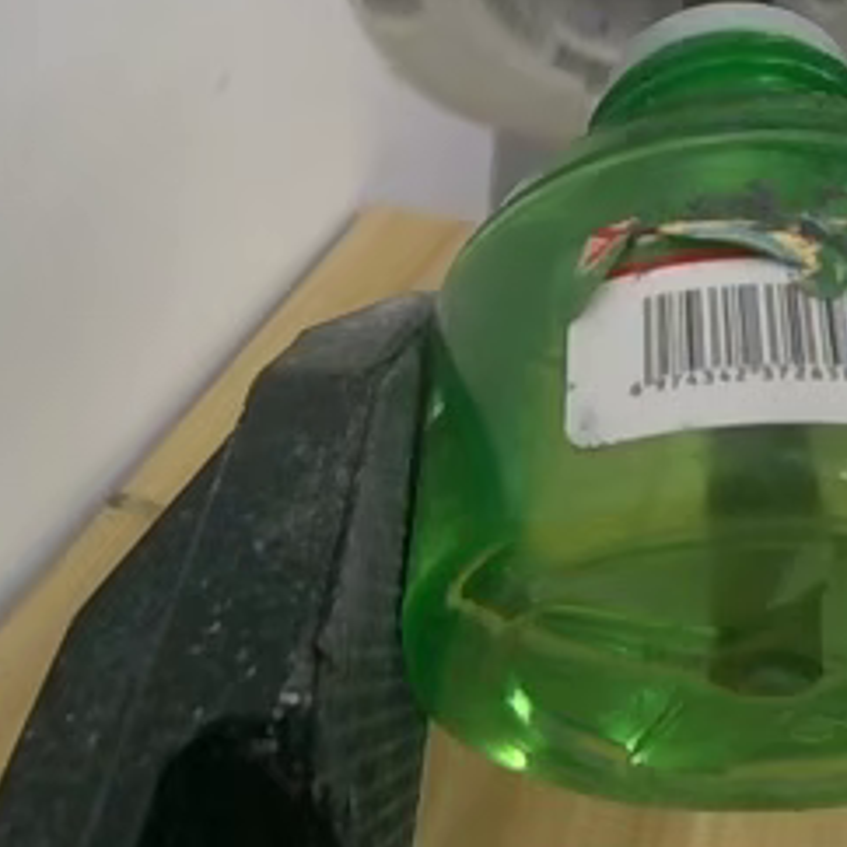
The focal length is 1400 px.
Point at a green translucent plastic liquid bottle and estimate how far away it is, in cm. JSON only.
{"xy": [771, 540], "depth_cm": 6.4}
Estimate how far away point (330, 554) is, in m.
0.065
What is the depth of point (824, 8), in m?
0.120
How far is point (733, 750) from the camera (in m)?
0.081
